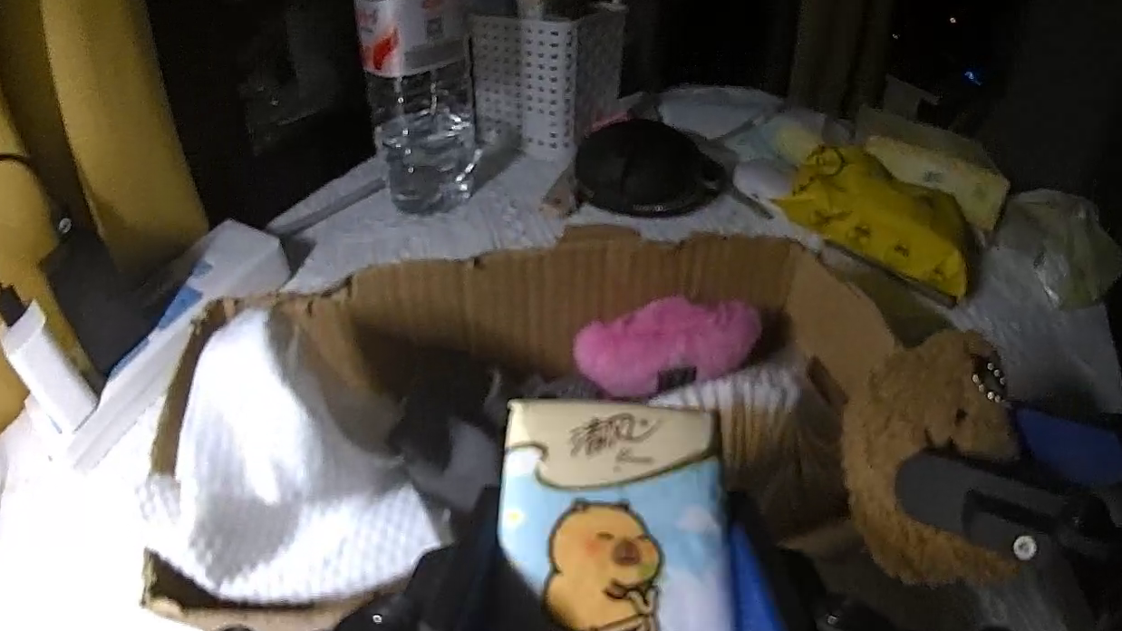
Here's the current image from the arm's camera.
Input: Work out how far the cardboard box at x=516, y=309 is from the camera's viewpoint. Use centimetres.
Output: Looks like 22.6 cm.
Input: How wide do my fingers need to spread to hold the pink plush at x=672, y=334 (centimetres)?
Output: Best guess: 3.4 cm.
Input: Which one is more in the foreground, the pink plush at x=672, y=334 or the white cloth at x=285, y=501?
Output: the white cloth
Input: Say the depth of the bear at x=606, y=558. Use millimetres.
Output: Somewhere near 97 mm.
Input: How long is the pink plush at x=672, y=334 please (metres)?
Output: 0.077 m end to end.
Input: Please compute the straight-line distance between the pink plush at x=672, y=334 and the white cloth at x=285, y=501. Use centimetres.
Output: Approximately 14.8 cm.
